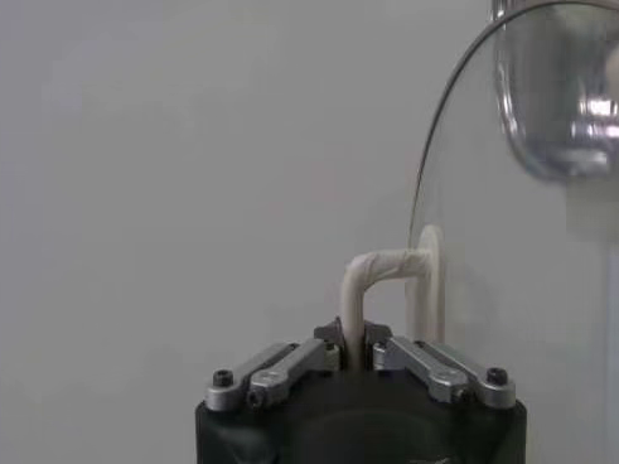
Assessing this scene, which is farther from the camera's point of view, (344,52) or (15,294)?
(15,294)

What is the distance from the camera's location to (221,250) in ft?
1.865

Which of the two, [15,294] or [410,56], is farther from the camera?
[15,294]

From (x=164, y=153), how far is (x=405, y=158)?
322mm

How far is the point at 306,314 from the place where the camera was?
566 mm

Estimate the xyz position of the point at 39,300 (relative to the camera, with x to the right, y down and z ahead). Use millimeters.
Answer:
(-381, 97, 597)

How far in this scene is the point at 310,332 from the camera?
569 mm

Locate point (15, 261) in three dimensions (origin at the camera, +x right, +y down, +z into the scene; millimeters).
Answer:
(-415, 42, 597)

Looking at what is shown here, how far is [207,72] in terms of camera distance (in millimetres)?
551

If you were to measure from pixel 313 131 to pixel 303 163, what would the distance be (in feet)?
0.142

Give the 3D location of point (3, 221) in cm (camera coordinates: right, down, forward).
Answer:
(-42.9, -1.5, 59.3)

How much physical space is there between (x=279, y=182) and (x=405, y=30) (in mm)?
255

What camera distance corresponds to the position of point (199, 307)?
1.888ft

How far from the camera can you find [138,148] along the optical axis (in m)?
0.567

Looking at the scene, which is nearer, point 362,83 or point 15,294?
point 362,83

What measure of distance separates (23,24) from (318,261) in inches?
19.99

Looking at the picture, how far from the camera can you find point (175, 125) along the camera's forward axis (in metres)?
0.559

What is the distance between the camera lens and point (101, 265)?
0.586 meters

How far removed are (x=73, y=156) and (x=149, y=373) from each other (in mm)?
316

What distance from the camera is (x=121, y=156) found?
57.0 centimetres

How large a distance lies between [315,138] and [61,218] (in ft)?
1.215
